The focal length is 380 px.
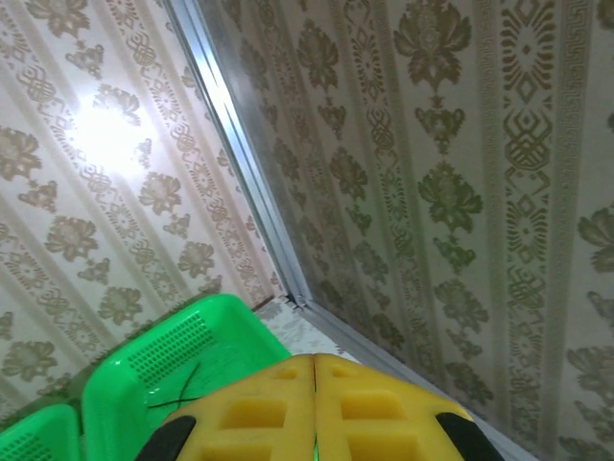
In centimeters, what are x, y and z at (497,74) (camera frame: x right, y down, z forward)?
(12.5, -10.4, 24.8)

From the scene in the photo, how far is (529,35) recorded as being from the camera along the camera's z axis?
0.221 metres

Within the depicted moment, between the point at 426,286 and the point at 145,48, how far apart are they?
1.646 feet

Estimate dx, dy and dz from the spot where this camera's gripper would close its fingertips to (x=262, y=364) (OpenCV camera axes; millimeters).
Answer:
(-76, 175, 495)

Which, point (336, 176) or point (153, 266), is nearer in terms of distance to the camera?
point (336, 176)

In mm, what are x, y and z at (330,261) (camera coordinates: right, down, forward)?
(34, 52, 621)

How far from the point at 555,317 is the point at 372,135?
0.230 metres

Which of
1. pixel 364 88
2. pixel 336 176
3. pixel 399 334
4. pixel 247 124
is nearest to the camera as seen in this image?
pixel 364 88

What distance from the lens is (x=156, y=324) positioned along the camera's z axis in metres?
0.652

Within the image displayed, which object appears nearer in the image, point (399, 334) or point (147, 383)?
point (399, 334)

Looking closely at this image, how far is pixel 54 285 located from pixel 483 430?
0.630 meters

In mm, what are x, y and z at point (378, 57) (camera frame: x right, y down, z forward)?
(59, -148, 320)

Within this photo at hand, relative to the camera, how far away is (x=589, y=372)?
0.313m

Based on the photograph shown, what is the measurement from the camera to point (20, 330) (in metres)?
0.534

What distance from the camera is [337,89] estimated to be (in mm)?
384

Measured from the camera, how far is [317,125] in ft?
1.463

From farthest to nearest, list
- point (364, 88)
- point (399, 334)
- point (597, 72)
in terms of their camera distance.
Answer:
point (399, 334) > point (364, 88) > point (597, 72)

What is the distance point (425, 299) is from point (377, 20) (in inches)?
12.11

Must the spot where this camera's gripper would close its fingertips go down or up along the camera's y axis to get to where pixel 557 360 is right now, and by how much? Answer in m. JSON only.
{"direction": "down", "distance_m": 0.082}

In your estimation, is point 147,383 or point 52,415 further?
point 147,383

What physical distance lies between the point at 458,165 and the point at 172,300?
532 mm

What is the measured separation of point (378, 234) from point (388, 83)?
0.192 metres

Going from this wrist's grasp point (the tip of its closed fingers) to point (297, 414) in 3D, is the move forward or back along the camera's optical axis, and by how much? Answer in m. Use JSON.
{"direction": "back", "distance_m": 0.029}

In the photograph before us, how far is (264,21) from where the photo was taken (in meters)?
0.421

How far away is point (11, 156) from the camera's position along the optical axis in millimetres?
477

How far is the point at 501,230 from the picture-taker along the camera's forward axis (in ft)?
1.017

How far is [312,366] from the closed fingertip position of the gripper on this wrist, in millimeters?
12
